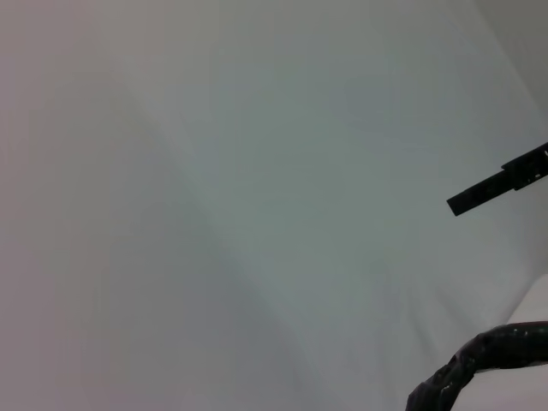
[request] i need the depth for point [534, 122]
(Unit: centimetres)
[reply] I'd estimate 64.3 cm.
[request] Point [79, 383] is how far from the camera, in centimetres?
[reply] Estimated at 33.1 cm.
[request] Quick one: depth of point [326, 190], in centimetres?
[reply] It's 50.0 cm away.
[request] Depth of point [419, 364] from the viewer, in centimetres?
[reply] Around 51.0 cm.
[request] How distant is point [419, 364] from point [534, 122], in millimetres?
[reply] Looks like 340 mm.
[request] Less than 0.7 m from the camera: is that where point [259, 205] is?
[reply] Yes.
